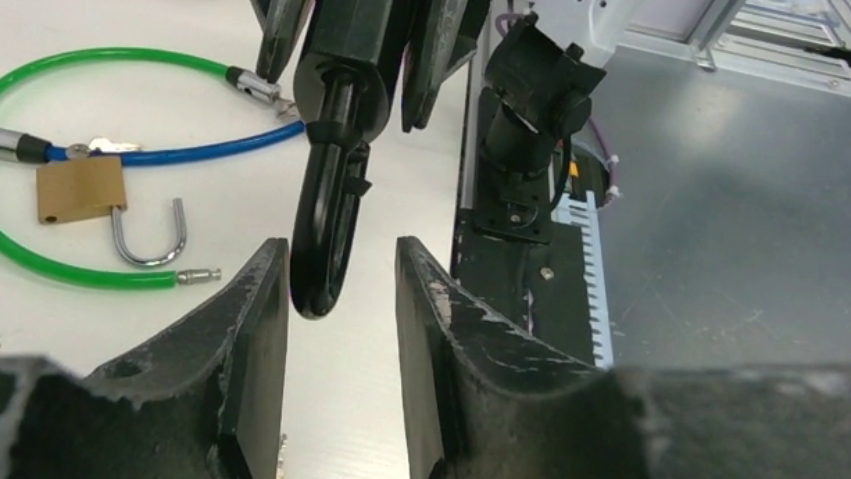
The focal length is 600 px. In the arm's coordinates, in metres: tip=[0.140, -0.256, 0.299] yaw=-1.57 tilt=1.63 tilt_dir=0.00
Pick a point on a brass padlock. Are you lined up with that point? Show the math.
Brass padlock: at (78, 183)
Spot straight below the gripper: (343, 246)
Offset right in the picture ≈ -0.194 m
Offset up in the picture ≈ 0.239 m
Picture right, in the arm's axes = (cos(yaw), sin(yaw)) = (cos(-1.57), sin(-1.57)) = (0.001, -1.000)
Picture up, in the arm's axes = (-sin(yaw), cos(yaw)) = (1.000, 0.001)
Move = offset right × picture right + offset up × picture up = -0.194 × (0.001, -1.000) + 0.239 × (1.000, 0.001) = (0.239, 0.194) m
Target = tip + move = (0.140, -0.256) + (0.239, 0.194) = (0.379, -0.062) m
Distance to move = √(0.239² + 0.194²) = 0.308 m
Lined up (within 0.02 m)? 0.308 ≥ 0.02, so no
